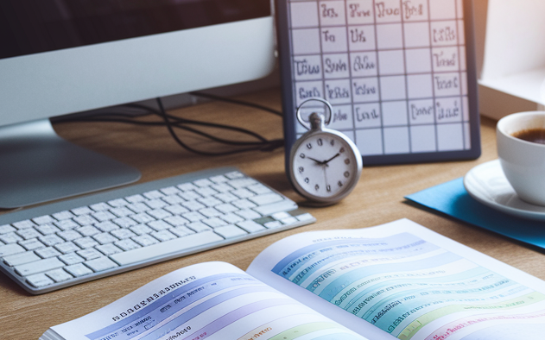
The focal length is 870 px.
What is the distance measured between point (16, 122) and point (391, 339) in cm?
56

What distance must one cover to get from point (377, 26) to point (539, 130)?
0.88 feet

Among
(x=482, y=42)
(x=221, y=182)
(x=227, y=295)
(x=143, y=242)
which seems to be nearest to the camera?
(x=227, y=295)

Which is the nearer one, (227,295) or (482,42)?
(227,295)

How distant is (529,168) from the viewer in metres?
0.99

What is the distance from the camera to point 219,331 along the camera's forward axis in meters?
0.73

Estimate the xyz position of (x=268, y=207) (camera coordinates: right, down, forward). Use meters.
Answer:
(-0.01, 0.04, 1.02)

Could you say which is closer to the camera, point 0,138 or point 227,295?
point 227,295

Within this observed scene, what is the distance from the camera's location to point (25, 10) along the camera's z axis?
1017mm

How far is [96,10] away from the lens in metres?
1.06

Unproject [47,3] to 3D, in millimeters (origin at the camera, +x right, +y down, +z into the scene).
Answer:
(-268, -199, 1029)

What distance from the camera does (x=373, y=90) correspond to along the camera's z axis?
3.88 ft

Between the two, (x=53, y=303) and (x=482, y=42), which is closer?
(x=53, y=303)

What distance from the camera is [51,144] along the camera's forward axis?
1195 millimetres

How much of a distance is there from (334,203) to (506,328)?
36 centimetres

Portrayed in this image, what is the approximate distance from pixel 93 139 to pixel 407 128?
0.46 meters

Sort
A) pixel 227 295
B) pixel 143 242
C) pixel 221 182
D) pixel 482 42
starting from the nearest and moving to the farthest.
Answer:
pixel 227 295 → pixel 143 242 → pixel 221 182 → pixel 482 42

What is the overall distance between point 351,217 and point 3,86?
44 cm

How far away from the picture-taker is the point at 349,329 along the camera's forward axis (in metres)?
0.76

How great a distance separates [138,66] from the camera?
111 cm

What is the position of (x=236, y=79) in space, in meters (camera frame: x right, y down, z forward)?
(-0.05, -0.12, 1.19)

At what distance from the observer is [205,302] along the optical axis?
2.51 feet

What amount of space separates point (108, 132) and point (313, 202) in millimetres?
404
